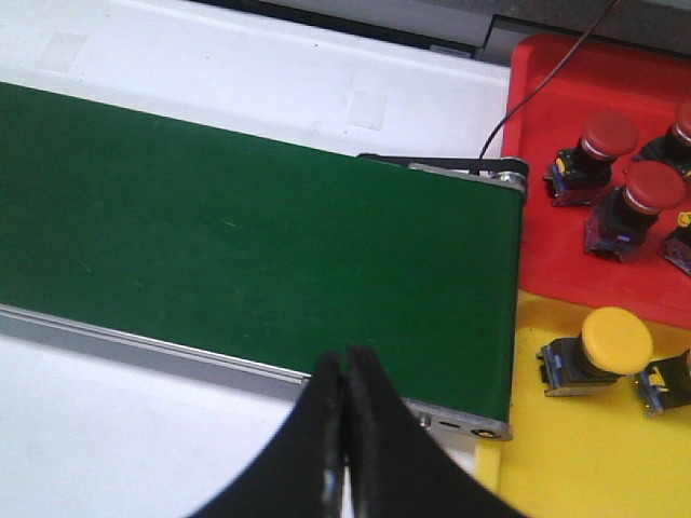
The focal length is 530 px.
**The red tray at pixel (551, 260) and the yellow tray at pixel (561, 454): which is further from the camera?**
the red tray

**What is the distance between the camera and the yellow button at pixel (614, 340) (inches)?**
about 11.5 in

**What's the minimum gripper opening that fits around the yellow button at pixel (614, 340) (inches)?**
about 1.5 in

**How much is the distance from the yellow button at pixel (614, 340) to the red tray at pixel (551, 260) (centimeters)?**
about 11.4 cm

